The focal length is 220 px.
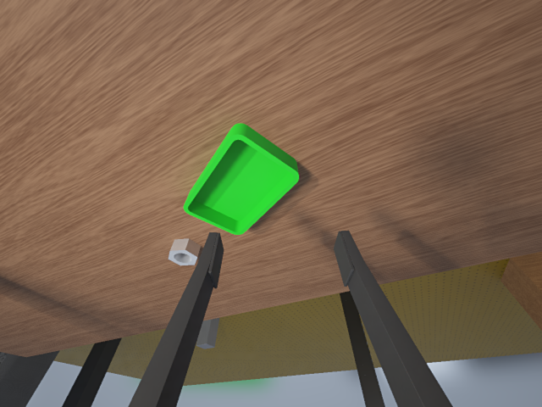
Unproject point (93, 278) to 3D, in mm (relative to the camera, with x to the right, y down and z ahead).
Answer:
(-273, 115, 334)

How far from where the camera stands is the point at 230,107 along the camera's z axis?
0.16 m

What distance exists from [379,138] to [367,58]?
6.1 cm

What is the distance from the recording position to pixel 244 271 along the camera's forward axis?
0.32 m

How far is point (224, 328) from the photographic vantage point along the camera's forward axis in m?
2.30

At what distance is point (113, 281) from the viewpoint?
0.34 meters

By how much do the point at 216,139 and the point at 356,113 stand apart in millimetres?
111

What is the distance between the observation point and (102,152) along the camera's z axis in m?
0.19

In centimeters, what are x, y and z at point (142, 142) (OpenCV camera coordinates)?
(-10.7, -5.0, 18.1)

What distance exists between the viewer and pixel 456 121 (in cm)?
16.8

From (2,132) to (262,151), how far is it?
21.0cm

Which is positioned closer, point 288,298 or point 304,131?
point 304,131

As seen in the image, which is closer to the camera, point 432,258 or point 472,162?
point 472,162

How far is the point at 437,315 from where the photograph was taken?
2.05 metres

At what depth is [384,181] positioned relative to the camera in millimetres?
208

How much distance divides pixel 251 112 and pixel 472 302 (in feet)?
8.42

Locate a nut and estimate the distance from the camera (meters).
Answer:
(186, 248), 0.257 meters

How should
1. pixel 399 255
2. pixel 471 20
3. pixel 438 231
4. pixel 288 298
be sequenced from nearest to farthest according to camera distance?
pixel 471 20, pixel 438 231, pixel 399 255, pixel 288 298

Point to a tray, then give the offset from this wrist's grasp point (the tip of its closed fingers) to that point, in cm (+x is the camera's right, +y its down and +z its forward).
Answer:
(241, 181), offset (-3.2, -4.4, 6.8)
